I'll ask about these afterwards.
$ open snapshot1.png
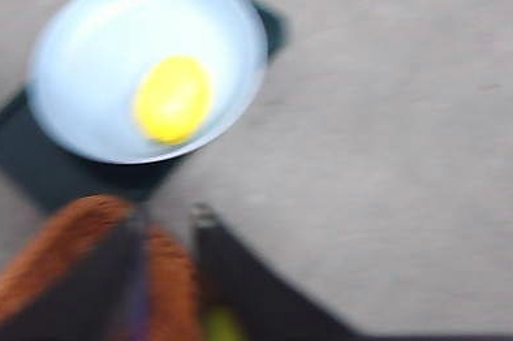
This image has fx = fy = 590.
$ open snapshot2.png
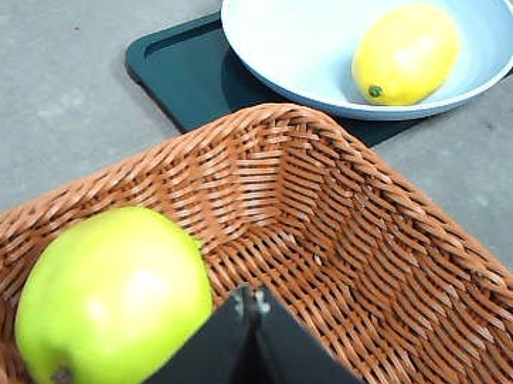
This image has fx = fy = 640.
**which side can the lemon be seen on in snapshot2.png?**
Right

